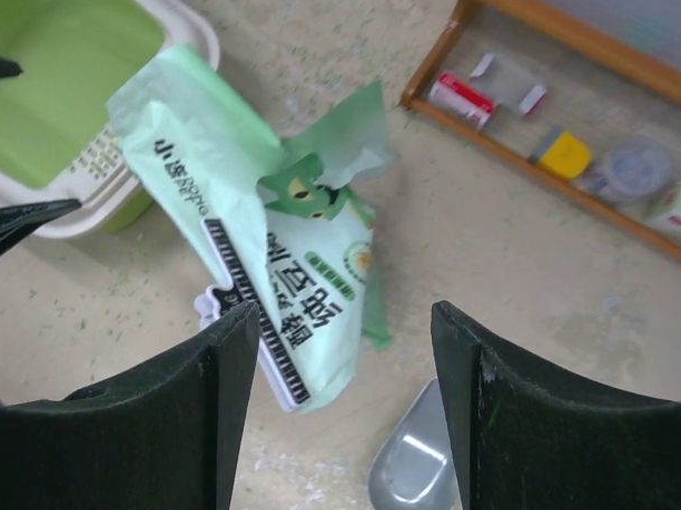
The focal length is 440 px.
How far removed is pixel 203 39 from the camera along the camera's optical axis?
445 mm

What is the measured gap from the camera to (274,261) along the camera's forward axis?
0.34m

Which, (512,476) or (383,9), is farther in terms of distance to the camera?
(383,9)

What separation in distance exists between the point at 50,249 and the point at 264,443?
13.14 inches

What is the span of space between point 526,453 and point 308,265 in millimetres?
298

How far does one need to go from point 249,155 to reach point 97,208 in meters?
0.20

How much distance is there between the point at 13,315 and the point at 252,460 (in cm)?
31.9

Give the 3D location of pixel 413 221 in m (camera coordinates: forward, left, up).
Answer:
(0.481, -0.080, 0.037)

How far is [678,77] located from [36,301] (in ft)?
2.15

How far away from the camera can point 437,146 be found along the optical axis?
498 mm

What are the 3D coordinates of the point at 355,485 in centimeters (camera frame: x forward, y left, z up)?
(42.8, -1.5, -22.9)

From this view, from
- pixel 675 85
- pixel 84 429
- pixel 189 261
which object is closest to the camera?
pixel 84 429

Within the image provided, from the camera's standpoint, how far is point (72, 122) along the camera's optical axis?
0.54 meters

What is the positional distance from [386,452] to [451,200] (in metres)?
0.27

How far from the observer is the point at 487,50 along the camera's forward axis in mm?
514

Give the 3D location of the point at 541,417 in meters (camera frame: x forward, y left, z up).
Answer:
(0.064, -0.030, -0.024)

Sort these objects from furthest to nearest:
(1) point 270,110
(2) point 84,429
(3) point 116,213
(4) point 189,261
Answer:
1. (1) point 270,110
2. (4) point 189,261
3. (3) point 116,213
4. (2) point 84,429

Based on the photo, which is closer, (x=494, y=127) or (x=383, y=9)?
(x=494, y=127)

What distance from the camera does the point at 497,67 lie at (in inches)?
19.44

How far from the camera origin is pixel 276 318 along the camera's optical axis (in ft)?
1.02

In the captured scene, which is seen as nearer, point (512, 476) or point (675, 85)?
point (512, 476)

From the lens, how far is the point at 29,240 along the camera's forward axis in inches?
20.21

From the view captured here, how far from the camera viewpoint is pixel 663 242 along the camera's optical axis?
0.43 m
